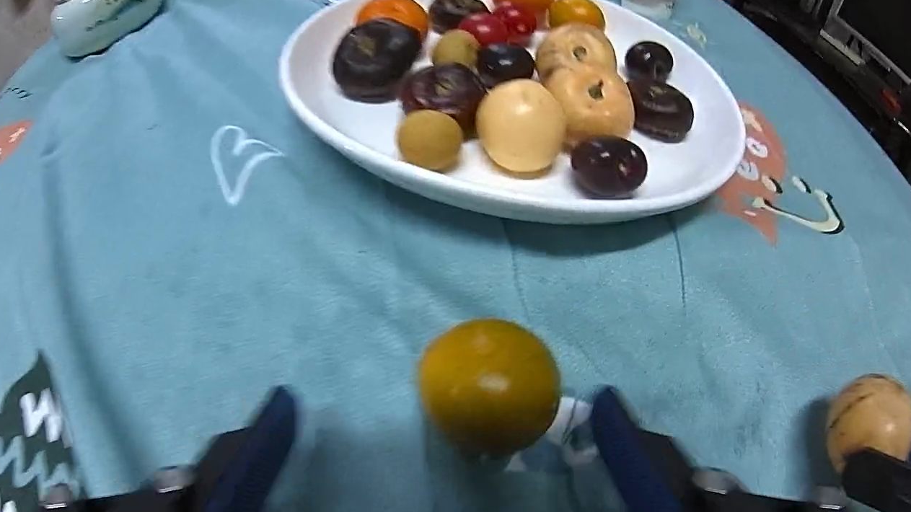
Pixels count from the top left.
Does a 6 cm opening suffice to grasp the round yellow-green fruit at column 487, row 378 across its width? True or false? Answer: true
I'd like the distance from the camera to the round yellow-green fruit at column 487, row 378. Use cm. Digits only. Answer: 10.9
